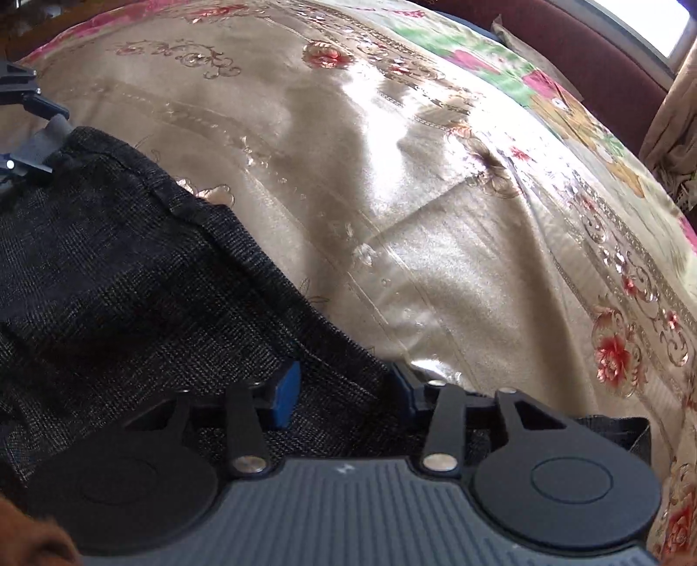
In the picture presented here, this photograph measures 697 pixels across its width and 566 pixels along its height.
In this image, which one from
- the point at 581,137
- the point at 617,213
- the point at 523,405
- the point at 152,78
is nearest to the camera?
the point at 523,405

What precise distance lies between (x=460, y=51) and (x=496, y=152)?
401 mm

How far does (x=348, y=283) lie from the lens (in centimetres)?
17.6

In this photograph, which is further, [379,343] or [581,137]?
[581,137]

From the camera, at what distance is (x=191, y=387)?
132 millimetres

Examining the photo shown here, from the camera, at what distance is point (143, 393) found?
0.410ft

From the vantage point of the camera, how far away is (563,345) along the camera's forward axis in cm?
18.6

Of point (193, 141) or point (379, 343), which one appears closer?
point (379, 343)

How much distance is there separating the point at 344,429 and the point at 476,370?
0.083 m

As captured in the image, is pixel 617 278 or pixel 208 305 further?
pixel 617 278

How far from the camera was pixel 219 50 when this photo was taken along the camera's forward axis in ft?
0.907

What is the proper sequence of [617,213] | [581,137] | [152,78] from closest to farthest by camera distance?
1. [152,78]
2. [617,213]
3. [581,137]

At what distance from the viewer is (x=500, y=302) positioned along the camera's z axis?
19.2cm

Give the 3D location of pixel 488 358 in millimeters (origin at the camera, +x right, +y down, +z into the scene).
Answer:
(83, 37, 173)

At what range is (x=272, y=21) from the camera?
1.099 ft

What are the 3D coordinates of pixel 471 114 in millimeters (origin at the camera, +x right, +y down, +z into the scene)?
(137, -194, 293)

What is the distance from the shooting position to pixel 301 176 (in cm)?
20.6

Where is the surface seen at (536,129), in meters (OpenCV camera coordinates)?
(0.251, -0.216, 0.331)

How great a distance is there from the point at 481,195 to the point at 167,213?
8.77 inches

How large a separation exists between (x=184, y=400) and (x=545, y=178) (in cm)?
35.0

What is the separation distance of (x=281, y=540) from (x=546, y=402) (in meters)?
0.195

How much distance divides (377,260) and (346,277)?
22mm

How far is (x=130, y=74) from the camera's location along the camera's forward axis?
9.00 inches
